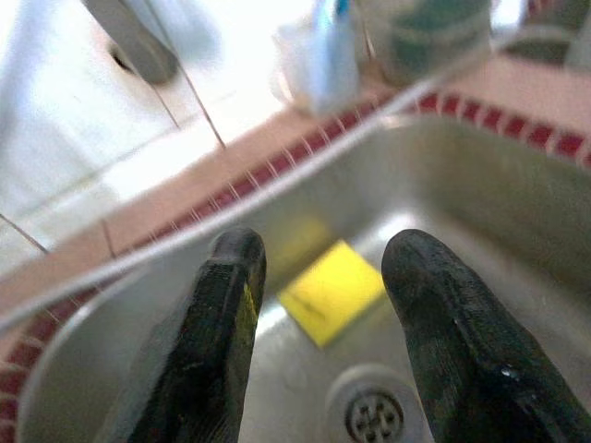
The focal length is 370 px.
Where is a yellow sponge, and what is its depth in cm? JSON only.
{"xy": [325, 299], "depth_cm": 37.7}
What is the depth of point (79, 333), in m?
0.28
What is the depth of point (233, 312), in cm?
6.5
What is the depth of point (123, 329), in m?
0.31
